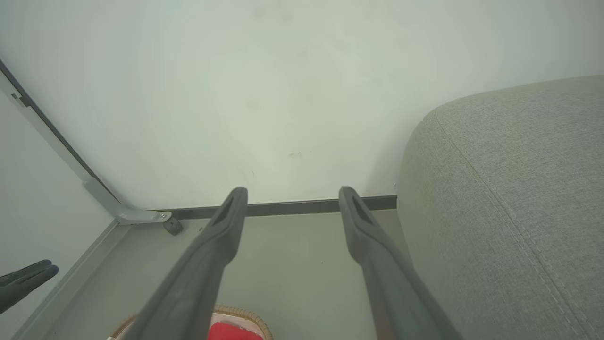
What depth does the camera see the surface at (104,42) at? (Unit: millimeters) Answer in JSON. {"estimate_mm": 453}
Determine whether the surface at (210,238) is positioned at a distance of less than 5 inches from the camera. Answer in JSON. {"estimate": true}
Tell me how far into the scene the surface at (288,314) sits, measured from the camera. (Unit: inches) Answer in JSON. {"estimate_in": 19.4}
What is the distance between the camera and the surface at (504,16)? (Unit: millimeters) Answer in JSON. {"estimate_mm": 331}
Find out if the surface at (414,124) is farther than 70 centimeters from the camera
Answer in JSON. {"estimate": false}
